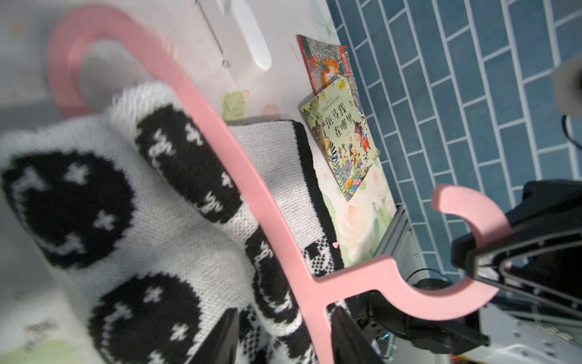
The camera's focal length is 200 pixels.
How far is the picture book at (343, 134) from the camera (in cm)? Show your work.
Actual size ≈ 18.6 cm
Opposite edges: (322, 90), (364, 175)
Apparent size = √((364 - 322)² + (175 - 90)²) = 95 px
Depth = focal length · actual size / apparent size = 200 · 18.6 / 95 = 39.2 cm
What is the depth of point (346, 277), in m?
0.123
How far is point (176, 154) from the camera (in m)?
0.103
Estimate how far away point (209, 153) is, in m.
0.109
